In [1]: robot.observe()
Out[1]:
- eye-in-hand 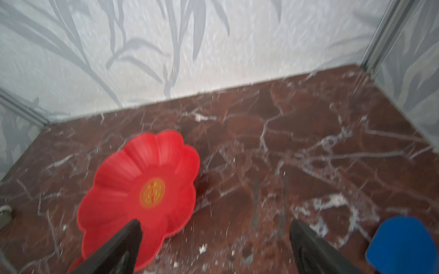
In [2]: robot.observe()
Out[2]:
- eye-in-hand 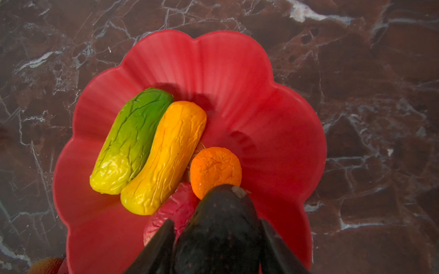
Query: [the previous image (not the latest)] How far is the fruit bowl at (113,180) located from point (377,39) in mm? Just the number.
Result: 707
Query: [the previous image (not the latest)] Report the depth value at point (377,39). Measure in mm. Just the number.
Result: 379
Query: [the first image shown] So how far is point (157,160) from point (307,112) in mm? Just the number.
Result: 375
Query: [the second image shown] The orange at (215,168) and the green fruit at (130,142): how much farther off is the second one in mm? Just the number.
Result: 24
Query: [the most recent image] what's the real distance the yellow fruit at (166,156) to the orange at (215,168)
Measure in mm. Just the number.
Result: 47
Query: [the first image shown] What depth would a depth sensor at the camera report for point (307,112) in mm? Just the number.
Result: 364
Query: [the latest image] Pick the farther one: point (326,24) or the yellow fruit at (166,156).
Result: point (326,24)
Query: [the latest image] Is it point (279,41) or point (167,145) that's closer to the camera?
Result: point (167,145)
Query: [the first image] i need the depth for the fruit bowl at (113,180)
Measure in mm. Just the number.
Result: 355
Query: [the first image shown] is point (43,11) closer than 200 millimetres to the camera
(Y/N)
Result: N
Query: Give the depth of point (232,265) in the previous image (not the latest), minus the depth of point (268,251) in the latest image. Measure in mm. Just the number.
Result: 167
